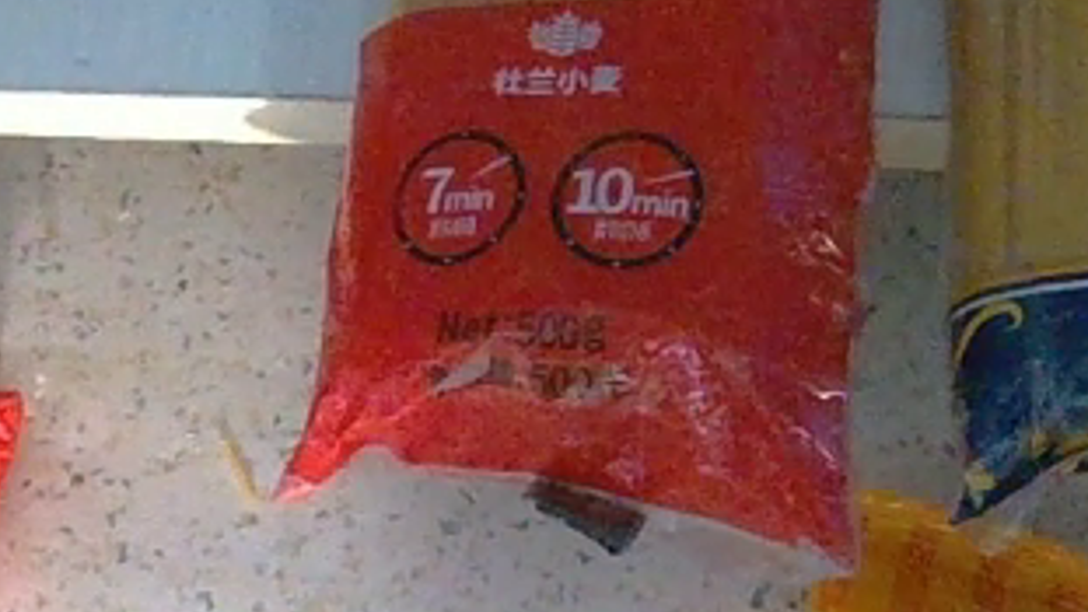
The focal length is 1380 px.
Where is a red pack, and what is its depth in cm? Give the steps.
Location: (596, 229)
Endpoints: (344, 208), (854, 235)
Apparent size = √((854 − 344)² + (235 − 208)²) = 511 px
True size ≈ 7.4 cm
Depth = focal length × true size / apparent size = 1380 × 7.4 / 511 = 20.0 cm
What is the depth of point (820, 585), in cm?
24.4
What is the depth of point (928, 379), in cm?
27.4
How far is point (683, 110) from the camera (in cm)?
19.4
